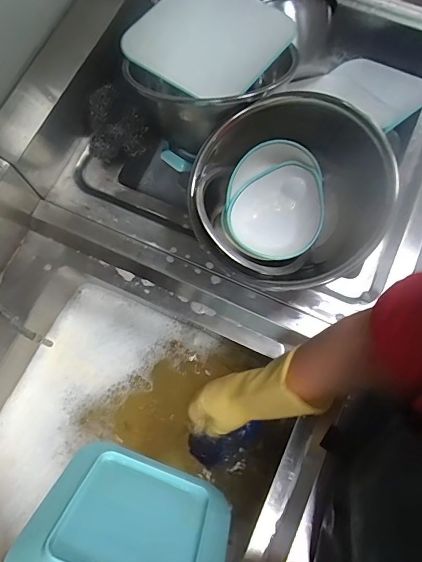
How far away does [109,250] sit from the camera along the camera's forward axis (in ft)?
2.01

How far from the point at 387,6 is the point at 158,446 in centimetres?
96.2

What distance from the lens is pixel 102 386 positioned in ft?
2.21

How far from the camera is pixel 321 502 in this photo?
0.50 metres

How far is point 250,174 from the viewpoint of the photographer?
0.56 m

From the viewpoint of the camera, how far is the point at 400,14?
0.85 m

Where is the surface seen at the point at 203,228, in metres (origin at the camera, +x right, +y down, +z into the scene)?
(-0.009, -0.066, 0.506)

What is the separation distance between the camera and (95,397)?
668mm

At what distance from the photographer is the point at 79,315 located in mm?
717

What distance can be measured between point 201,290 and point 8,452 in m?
0.40

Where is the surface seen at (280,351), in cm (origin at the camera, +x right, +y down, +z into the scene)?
(10.0, 10.1, 58.0)

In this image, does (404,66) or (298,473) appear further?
(404,66)

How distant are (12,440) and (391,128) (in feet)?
2.63

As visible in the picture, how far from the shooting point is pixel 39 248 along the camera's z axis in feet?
2.08

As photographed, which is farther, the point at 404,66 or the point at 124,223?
the point at 404,66

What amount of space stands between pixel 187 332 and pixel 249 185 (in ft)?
0.87

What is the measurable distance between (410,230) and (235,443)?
0.46 meters

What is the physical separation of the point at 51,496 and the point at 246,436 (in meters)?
0.30

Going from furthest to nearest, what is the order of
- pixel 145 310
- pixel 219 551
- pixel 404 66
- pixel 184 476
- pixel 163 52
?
pixel 163 52 → pixel 404 66 → pixel 145 310 → pixel 184 476 → pixel 219 551

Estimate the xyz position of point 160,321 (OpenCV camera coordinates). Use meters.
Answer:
(-0.087, 0.070, 0.700)

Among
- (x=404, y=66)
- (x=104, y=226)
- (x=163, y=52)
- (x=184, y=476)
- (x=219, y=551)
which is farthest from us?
(x=163, y=52)

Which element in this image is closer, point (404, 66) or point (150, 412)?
point (150, 412)

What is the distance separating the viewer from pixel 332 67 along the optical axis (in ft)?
2.96
